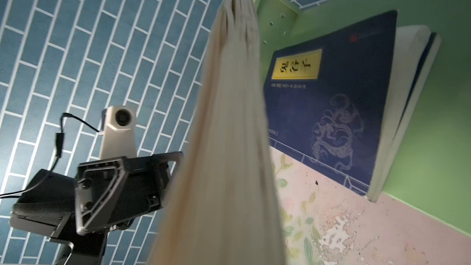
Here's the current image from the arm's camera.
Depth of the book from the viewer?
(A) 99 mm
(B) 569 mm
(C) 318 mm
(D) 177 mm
D

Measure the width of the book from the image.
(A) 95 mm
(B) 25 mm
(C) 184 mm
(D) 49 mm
C

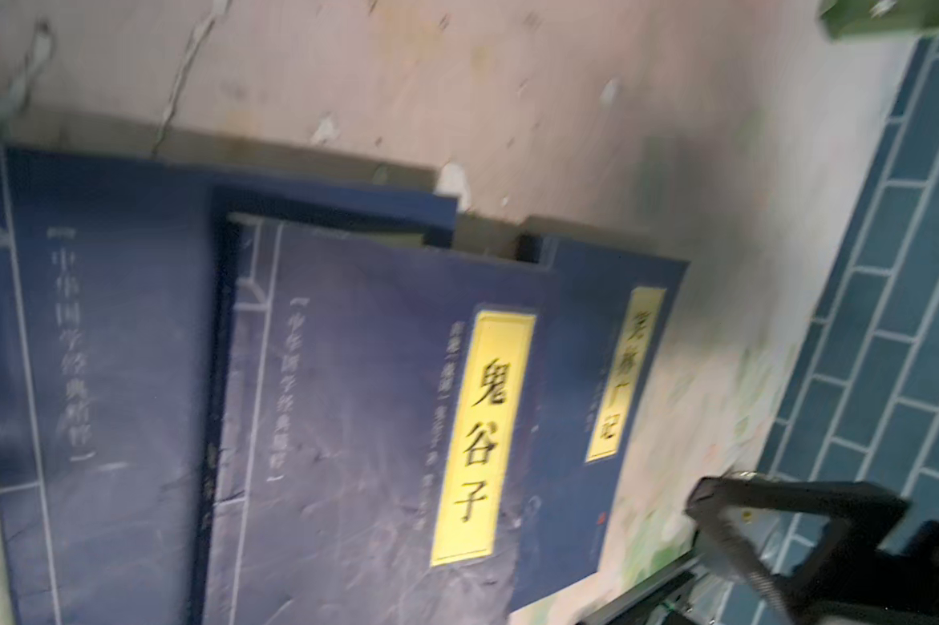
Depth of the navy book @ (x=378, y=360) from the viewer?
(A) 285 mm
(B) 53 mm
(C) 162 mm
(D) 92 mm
C

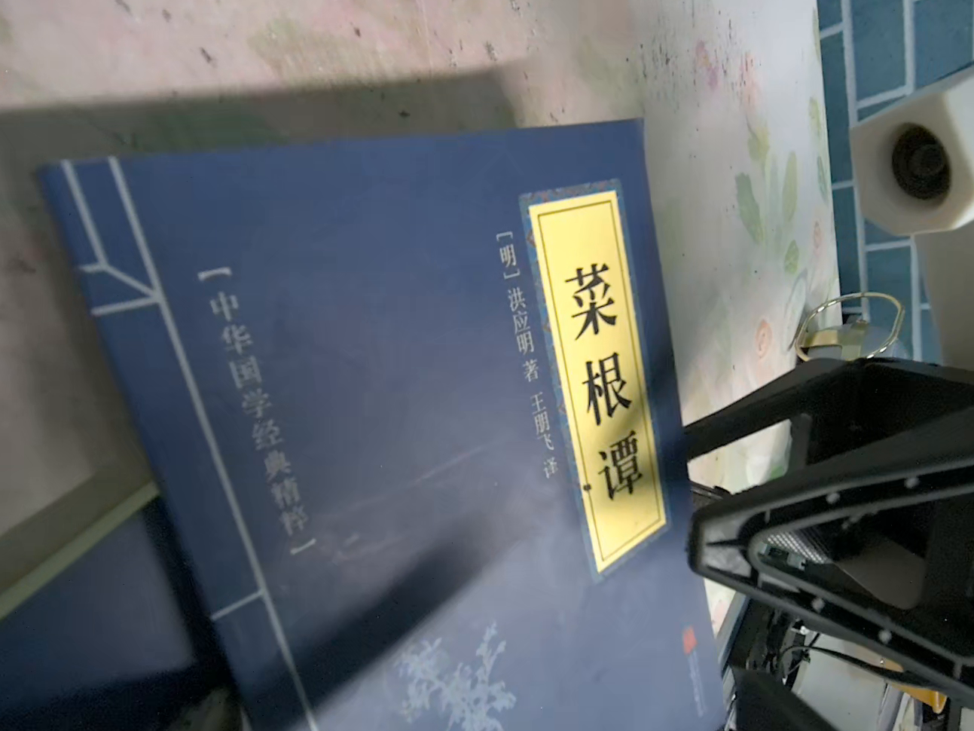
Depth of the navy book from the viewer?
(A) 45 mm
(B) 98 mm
B

